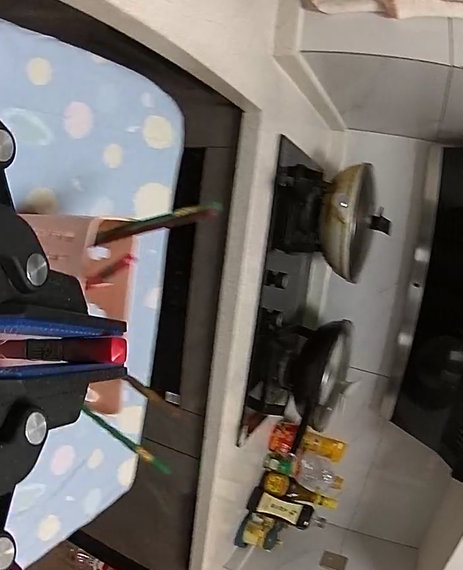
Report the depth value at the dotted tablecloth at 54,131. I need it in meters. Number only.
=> 0.395
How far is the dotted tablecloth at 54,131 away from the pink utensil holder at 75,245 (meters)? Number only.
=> 0.180
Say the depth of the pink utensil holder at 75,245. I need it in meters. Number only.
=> 0.305
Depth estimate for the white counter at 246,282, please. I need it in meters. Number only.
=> 0.823
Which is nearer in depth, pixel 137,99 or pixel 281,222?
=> pixel 137,99
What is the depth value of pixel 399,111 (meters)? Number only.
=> 0.943
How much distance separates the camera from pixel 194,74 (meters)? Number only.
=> 0.572
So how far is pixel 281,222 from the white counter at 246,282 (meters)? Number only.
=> 0.203
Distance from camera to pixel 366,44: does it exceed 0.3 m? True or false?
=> True.
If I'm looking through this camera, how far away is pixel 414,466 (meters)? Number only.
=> 1.228
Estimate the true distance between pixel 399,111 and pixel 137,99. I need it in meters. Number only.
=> 0.747
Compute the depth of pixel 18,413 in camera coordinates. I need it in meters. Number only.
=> 0.068
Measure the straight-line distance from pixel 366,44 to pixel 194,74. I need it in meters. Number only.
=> 0.355
